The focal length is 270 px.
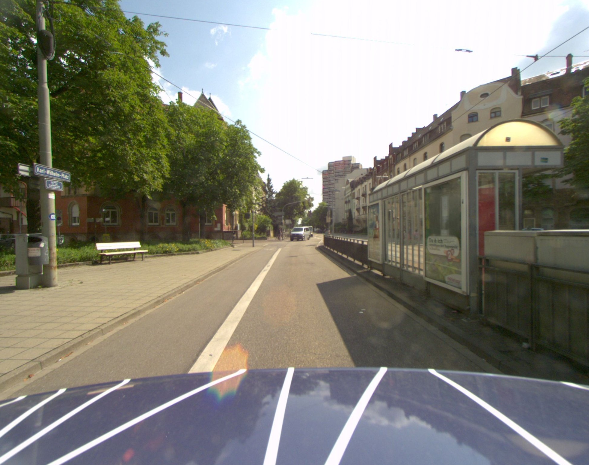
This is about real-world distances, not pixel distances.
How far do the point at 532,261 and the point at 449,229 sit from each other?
1.38 meters

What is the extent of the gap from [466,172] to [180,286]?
750 cm

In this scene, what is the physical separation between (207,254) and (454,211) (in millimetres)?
15091

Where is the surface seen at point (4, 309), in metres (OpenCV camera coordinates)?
(-5.81, 1.53, 5.41)

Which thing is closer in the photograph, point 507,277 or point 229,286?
point 507,277

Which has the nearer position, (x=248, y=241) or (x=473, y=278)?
(x=473, y=278)

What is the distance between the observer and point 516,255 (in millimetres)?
3312

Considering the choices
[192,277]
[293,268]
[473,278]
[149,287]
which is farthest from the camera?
[293,268]

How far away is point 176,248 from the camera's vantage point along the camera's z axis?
50.5 feet

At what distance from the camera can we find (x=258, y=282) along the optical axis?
28.6 feet

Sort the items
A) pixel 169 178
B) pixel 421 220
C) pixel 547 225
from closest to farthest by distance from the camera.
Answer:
pixel 421 220 < pixel 169 178 < pixel 547 225

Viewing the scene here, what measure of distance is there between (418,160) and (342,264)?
1738 inches

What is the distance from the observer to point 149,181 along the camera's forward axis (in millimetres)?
13345

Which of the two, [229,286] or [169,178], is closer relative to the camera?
[229,286]

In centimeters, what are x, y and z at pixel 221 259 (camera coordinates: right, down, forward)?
(-402, 145, 1483)

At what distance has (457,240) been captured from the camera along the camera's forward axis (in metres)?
4.25

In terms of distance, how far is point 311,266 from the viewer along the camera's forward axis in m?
11.9

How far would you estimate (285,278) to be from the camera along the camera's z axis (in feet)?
30.3

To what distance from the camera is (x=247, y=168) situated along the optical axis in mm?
19203

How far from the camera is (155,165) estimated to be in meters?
15.1

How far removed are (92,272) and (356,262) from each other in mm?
9821

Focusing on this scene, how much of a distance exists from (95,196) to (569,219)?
52.2 metres

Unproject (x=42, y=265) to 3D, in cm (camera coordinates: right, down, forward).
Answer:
(-596, 79, 638)
